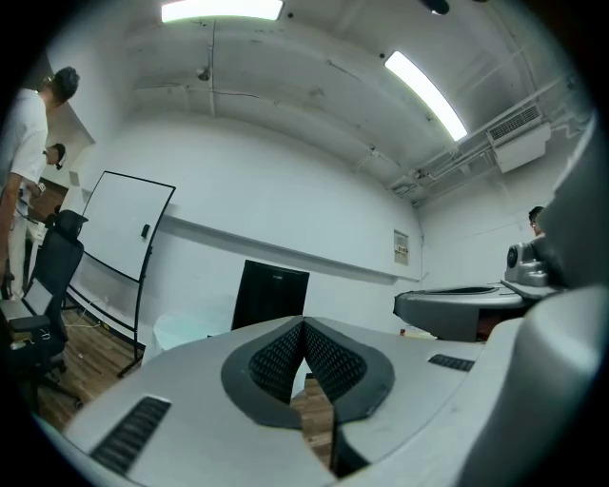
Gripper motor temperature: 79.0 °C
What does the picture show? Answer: A fisheye view of a white-walled room with a grey and black gripper in front, a whiteboard, an office chair and people standing at the left.
Estimate the real-world distance between the spot at pixel (x=433, y=227) and the point at (x=270, y=295). Tell me briefly. Answer: Around 3.01 meters.
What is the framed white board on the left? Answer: A whiteboard on a stand
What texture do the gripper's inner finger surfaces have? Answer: They have a black, grid-like textured surface.
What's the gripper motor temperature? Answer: 79.0 °C
